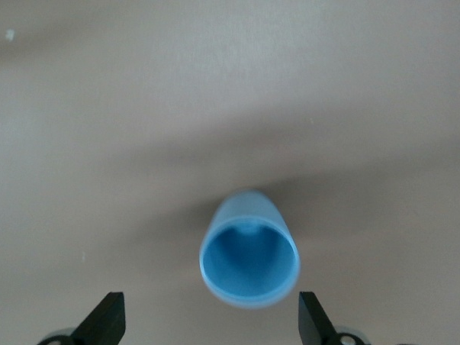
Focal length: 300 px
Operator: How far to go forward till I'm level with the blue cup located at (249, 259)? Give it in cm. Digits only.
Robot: 14.0
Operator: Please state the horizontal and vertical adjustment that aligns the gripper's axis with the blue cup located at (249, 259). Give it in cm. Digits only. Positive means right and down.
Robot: (2.9, 2.6)
